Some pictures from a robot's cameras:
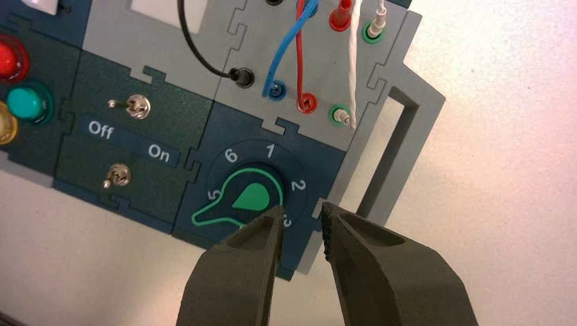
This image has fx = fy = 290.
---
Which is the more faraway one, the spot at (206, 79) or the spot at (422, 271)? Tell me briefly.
the spot at (206, 79)
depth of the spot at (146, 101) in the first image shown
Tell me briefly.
Estimated at 8.0 inches.
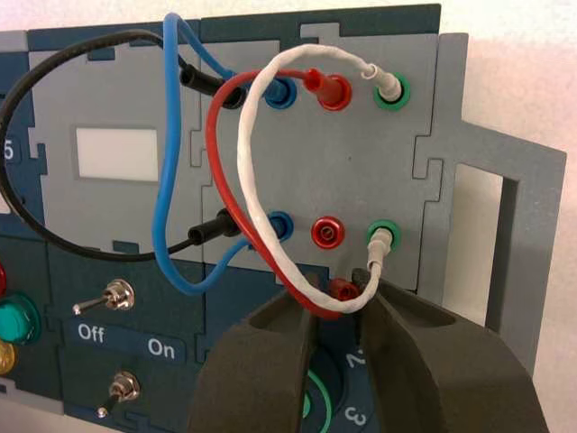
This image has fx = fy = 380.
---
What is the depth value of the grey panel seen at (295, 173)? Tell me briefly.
6.4 inches or so.
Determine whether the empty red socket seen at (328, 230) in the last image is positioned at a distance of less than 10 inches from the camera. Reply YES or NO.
YES
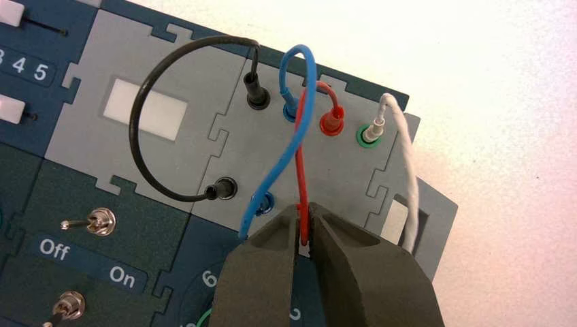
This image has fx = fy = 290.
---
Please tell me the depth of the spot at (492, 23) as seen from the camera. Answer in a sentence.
Its depth is about 10.0 inches.
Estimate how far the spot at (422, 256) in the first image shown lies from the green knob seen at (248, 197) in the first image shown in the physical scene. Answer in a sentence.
That's roughly 5.0 inches.
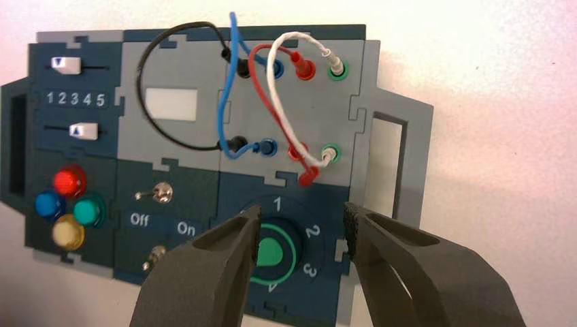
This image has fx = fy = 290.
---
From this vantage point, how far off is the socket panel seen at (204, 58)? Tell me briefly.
Somewhere near 8.8 inches.
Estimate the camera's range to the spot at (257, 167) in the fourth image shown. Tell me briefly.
Somewhere near 8.5 inches.
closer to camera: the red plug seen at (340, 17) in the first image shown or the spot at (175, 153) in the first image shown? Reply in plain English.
The red plug seen at (340, 17) in the first image shown.
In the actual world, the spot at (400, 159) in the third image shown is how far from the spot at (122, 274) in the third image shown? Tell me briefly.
roughly 7.1 inches
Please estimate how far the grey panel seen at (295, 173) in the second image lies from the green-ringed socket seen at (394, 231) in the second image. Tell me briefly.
Just about 1.9 inches.
